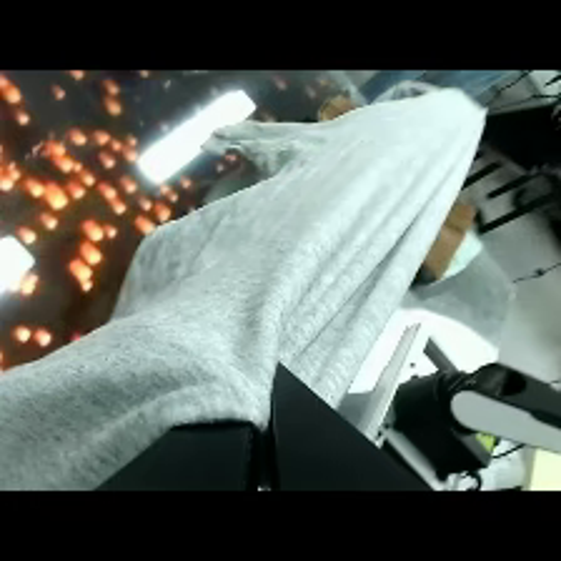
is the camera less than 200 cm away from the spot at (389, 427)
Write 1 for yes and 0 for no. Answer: 1
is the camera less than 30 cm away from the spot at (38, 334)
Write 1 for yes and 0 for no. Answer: 0
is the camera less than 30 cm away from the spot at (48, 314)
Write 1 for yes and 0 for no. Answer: 0
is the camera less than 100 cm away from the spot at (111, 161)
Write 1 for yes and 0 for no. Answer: 1
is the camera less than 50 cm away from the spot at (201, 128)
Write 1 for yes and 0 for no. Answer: 0
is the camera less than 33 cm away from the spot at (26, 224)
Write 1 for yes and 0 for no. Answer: 0
